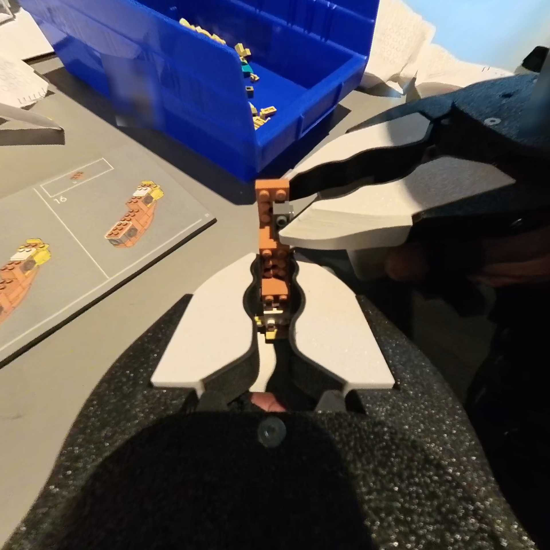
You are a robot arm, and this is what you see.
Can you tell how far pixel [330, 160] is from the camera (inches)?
4.7 in.
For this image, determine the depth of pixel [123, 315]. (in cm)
Roughly 16.1 cm from the viewpoint.
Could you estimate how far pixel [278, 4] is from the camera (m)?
Looks like 0.264 m.
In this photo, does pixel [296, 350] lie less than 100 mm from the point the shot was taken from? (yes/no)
yes
